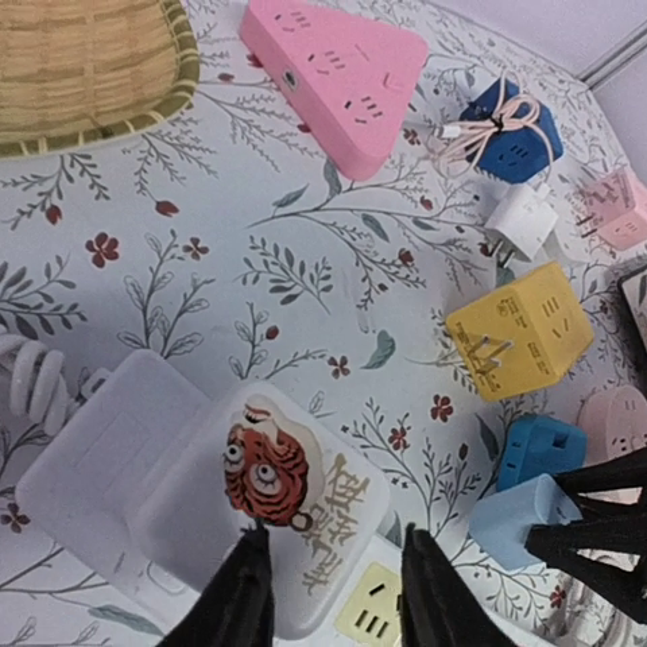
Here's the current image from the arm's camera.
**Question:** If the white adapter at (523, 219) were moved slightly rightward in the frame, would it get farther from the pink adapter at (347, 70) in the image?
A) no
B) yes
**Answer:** B)

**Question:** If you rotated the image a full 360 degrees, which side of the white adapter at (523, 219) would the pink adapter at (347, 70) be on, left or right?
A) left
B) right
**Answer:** A)

